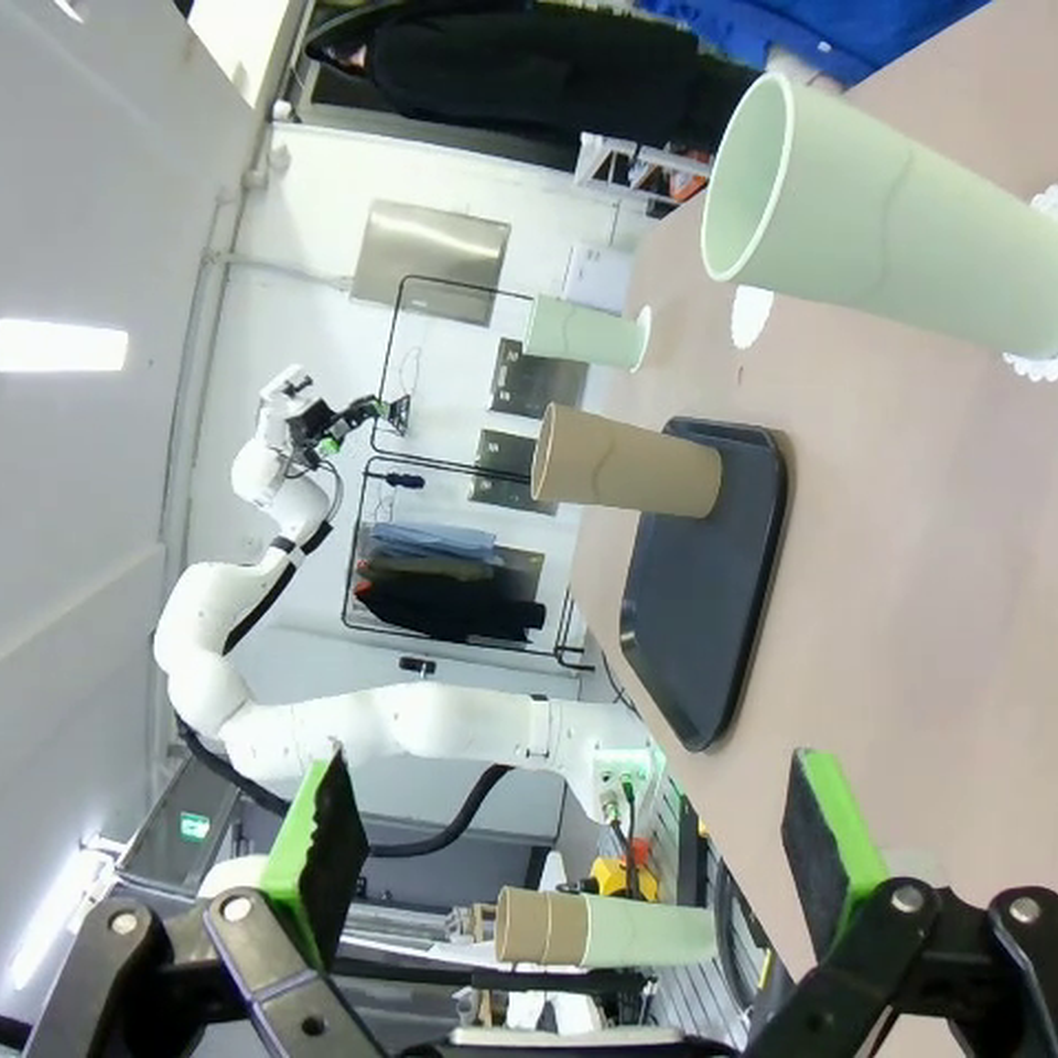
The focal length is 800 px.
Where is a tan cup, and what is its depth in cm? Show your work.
Position in the image: (598, 461)
Opposite edges: (622, 507), (632, 426)
Size in pixels = √((632 − 622)² + (507 − 426)²) = 82 px
Physical size ≈ 7.0 cm
Distance from the camera = focal length × physical size / size in pixels = 800 × 7.0 / 82 = 68.3 cm
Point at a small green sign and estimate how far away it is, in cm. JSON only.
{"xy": [195, 825], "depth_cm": 438.7}
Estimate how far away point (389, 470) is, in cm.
433.0
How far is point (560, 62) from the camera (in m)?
2.081
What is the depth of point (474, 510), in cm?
440.7
